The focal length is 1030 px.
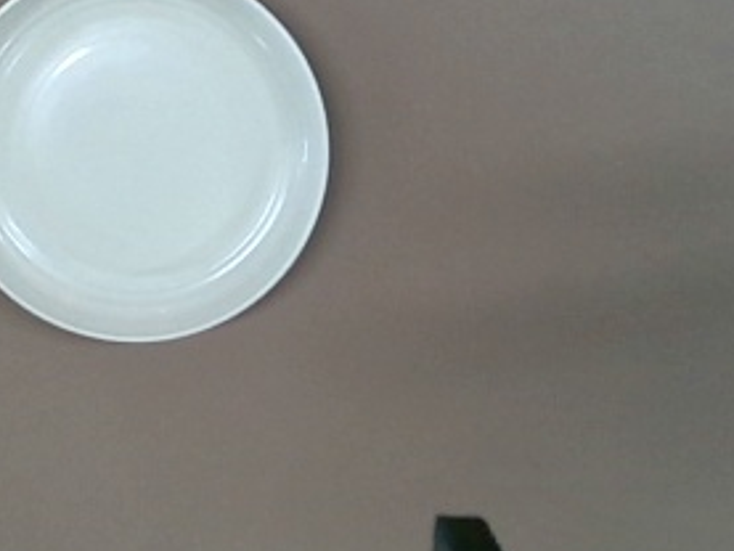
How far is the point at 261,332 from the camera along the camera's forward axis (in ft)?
1.866

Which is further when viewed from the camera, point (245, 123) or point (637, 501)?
point (637, 501)

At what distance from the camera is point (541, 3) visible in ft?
1.791

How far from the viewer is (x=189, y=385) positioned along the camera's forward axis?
1.872ft

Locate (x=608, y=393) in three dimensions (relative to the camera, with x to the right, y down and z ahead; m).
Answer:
(0.131, 0.064, 0.607)

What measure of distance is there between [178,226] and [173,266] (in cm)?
2.2

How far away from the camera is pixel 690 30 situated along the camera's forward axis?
0.561m

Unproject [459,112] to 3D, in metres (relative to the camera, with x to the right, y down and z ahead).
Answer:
(0.048, -0.087, 0.554)

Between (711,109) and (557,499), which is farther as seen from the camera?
(557,499)

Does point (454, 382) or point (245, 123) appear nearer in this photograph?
point (245, 123)

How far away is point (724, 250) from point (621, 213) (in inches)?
2.43

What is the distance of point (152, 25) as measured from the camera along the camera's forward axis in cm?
51.3

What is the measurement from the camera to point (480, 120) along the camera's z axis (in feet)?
1.827

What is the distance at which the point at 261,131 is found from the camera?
53.4cm

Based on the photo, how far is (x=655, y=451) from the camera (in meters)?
0.620

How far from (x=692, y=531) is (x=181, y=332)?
317mm

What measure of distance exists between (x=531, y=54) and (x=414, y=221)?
108 mm

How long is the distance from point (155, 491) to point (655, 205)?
0.318m

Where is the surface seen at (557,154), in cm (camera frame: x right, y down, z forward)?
(10.0, -6.6, 56.8)

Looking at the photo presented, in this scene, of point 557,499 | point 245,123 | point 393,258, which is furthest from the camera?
point 557,499

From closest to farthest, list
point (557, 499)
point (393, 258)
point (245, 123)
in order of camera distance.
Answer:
point (245, 123)
point (393, 258)
point (557, 499)

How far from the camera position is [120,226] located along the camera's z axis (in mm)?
537

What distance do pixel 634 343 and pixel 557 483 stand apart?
0.091m
